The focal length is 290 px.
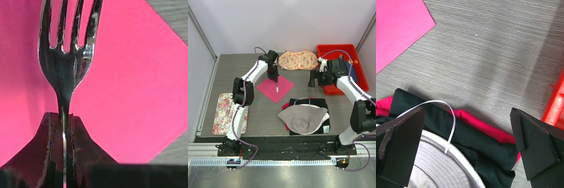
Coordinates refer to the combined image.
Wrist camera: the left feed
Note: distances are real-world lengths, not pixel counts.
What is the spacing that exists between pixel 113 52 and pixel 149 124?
69 mm

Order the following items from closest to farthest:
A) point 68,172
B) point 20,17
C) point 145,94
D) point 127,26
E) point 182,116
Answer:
point 68,172 < point 20,17 < point 127,26 < point 145,94 < point 182,116

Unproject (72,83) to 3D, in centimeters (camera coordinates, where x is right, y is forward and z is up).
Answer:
(-1.0, 13.1, 0.5)

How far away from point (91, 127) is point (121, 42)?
6.3 cm

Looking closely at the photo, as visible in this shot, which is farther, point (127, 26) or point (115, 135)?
point (115, 135)

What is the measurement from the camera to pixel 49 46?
12.7 cm

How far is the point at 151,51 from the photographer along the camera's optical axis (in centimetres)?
17.5

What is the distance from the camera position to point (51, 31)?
0.143 metres

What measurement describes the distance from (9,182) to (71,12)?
0.400ft

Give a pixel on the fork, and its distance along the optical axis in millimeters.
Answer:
(74,47), 127 millimeters

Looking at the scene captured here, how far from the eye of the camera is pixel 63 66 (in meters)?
0.128

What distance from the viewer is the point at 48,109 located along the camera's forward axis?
0.574ft

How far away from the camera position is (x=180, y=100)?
207 millimetres

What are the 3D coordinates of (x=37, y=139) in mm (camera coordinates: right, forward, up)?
(-20, 105, -17)

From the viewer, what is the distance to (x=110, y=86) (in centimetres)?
18.1

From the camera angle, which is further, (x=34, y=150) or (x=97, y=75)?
(x=97, y=75)

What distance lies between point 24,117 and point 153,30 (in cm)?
9.1

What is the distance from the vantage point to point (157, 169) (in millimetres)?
36
